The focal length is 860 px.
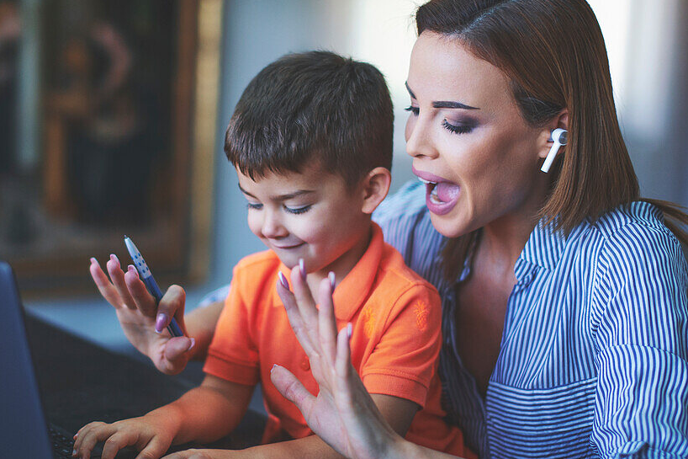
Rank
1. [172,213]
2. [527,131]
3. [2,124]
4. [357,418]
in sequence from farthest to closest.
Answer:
1. [172,213]
2. [2,124]
3. [527,131]
4. [357,418]

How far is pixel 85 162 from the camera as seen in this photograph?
3.57 m

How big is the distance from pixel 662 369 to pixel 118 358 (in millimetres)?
811

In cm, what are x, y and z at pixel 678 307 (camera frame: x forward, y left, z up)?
(97, -37, -9)

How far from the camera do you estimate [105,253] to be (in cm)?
371

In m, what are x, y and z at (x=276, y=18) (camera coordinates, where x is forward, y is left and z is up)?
(3.91, 0.31, 0.96)

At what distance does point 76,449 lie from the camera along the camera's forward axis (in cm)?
91

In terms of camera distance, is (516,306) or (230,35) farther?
(230,35)

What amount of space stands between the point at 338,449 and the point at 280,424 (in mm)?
323

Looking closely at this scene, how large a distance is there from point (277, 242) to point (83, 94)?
2.71 metres

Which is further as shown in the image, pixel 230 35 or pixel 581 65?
pixel 230 35

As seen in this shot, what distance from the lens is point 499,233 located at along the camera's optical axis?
1258 millimetres

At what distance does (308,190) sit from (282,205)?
0.12 ft

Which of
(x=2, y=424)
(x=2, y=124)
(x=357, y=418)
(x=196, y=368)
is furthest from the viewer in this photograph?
(x=2, y=124)

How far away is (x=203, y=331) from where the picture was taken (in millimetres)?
1225

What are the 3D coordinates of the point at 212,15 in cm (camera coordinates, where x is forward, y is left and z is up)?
(383, 59, 96)

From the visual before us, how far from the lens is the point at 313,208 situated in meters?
1.03

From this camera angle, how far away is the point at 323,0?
382 centimetres

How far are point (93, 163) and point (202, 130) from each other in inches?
21.3

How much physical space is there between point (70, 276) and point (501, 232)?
9.02 feet

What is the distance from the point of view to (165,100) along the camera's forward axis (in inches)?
148

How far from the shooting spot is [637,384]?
2.97 ft

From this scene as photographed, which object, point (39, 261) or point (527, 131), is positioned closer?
point (527, 131)
